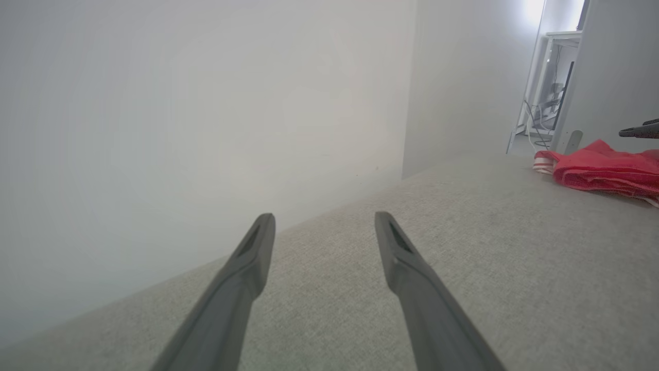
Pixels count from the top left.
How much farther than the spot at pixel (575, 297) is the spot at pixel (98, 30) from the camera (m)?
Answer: about 0.067 m
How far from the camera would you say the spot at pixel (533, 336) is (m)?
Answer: about 0.143 m
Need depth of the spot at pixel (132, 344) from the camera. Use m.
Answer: about 0.157 m
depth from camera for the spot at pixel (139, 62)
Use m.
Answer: about 0.272 m
